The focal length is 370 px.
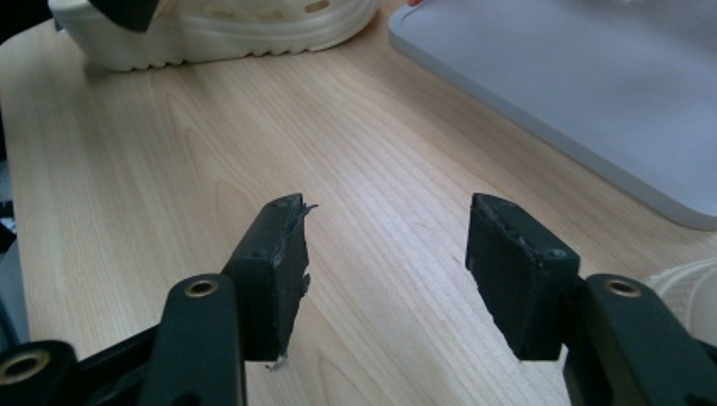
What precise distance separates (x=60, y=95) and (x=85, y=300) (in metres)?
0.205

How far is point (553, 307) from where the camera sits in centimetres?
7.4

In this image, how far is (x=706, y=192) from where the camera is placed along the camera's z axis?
0.172m

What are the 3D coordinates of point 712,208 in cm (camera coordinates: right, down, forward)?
(16.2, 0.3, 16.7)

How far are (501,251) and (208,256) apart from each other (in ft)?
0.560

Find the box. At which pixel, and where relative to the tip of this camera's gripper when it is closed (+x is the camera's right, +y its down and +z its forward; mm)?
[577, 87], offset (122, -75, 105)

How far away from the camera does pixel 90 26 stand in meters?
0.279

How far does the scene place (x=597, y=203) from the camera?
0.188 metres

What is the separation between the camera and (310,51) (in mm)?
287

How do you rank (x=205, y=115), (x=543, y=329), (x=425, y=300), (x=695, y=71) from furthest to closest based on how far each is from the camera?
(x=205, y=115), (x=695, y=71), (x=425, y=300), (x=543, y=329)

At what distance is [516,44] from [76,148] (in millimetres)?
324

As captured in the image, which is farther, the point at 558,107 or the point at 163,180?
the point at 163,180

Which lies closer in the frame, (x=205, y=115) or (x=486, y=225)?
(x=486, y=225)

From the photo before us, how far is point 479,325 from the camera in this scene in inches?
6.57

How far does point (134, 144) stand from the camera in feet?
0.866

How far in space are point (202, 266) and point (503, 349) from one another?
15.9cm

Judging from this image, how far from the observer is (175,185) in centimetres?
23.8

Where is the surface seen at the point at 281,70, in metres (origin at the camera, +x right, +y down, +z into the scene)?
(-0.058, -0.102, 0.282)
